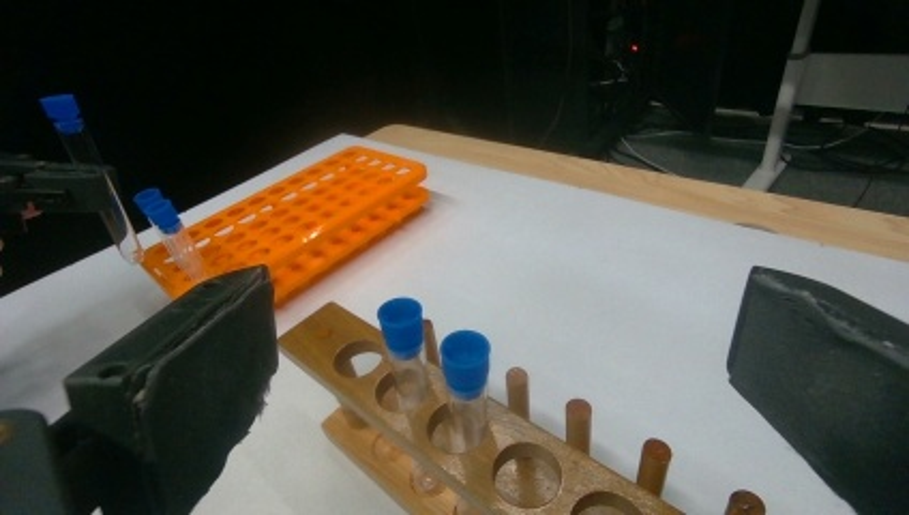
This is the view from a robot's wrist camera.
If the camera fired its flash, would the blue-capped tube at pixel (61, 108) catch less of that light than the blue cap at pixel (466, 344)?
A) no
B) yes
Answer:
B) yes
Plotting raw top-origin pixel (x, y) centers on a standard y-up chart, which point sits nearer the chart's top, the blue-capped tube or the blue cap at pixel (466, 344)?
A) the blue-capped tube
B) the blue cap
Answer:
B) the blue cap
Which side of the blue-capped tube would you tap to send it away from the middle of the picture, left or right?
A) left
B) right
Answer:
B) right
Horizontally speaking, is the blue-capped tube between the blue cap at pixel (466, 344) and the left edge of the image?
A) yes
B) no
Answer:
A) yes
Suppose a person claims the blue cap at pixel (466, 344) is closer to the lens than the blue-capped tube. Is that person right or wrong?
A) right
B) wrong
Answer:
A) right
